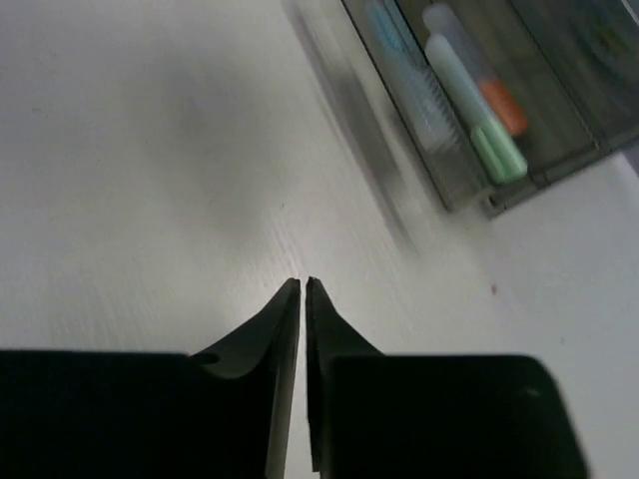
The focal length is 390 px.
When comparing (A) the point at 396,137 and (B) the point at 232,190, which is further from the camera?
(A) the point at 396,137

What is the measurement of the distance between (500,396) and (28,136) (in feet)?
1.098

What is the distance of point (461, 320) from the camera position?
1.011 feet

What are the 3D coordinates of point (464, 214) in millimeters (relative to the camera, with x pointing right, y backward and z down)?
(125, -337, -27)

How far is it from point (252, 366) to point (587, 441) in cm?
35.2

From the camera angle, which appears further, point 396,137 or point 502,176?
point 396,137

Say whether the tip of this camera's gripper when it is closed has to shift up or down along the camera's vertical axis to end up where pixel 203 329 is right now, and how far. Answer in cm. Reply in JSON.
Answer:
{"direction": "down", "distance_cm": 4.0}

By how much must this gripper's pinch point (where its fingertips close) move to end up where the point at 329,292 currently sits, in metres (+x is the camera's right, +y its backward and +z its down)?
(0.014, -0.140, 0.018)

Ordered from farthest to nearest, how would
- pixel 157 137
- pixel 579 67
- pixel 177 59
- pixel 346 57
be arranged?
1. pixel 346 57
2. pixel 177 59
3. pixel 157 137
4. pixel 579 67

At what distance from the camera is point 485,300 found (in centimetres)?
31.8

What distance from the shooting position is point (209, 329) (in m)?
0.262

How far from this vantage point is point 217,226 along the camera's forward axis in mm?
283

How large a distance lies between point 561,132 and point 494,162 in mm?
52

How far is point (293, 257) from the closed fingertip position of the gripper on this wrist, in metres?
0.141

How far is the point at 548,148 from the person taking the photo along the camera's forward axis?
282mm

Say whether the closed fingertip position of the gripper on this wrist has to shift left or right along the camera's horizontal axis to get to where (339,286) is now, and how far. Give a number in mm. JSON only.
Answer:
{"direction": "right", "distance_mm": 21}

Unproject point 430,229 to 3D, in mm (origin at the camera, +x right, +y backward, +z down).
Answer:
(92, -325, -14)

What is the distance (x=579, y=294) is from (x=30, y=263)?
0.427 meters

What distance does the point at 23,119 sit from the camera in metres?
0.272

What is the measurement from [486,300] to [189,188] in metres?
0.250

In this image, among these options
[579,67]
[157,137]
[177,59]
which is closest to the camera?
[579,67]

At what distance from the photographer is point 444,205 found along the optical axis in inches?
12.82

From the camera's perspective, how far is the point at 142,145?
287mm

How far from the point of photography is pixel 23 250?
0.249m

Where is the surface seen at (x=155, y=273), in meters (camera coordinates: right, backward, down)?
(-0.112, -0.264, 0.019)

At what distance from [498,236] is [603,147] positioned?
10.9 centimetres
